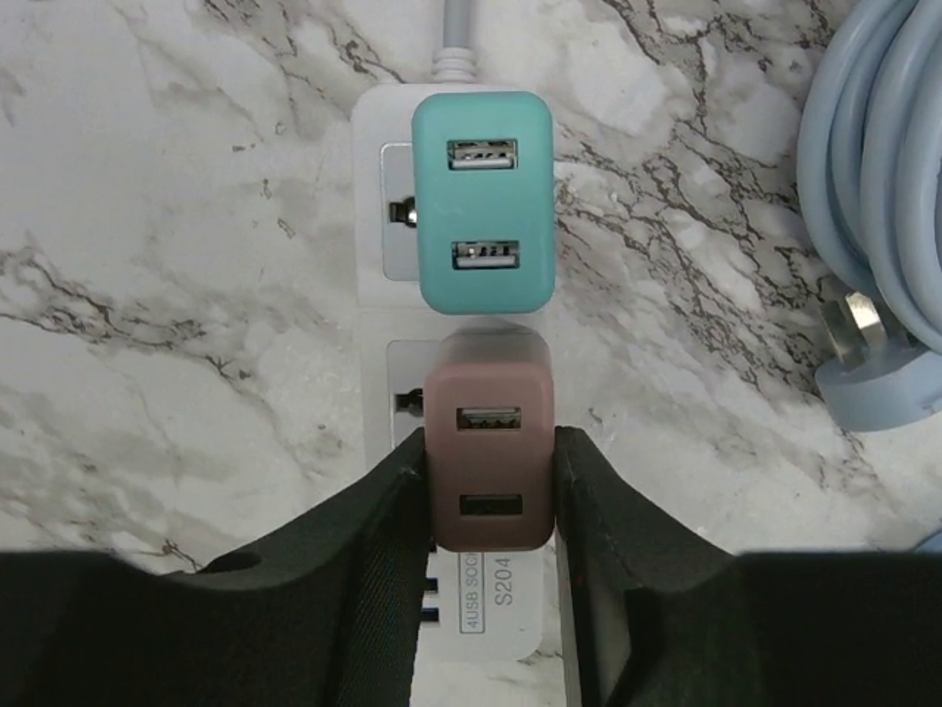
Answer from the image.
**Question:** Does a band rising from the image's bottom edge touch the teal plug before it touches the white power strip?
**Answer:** no

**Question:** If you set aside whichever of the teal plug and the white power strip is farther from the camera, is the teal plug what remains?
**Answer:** yes

